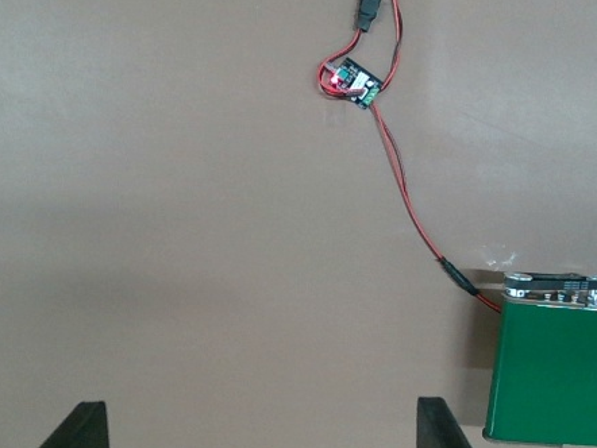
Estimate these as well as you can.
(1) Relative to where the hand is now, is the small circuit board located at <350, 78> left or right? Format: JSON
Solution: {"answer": "right"}
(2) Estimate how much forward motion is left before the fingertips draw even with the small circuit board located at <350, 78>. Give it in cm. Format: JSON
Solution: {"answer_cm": 40.8}
